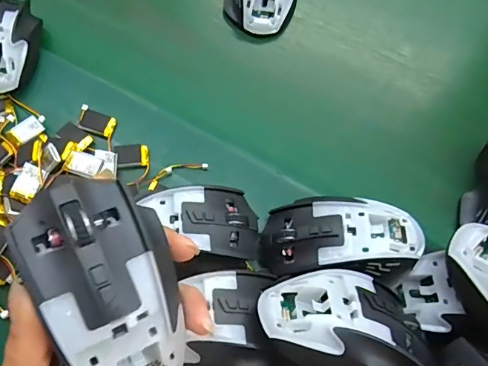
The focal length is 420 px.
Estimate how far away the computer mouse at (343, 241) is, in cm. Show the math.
Opposite edges: (261, 231), (425, 247)
Physical size ~ 12.9 cm
Apparent size = sqrt((425 - 261)**2 + (247 - 231)**2) = 165 px
Distance from the camera = focal length * physical size / apparent size = 420 * 12.9 / 165 = 32.8 cm
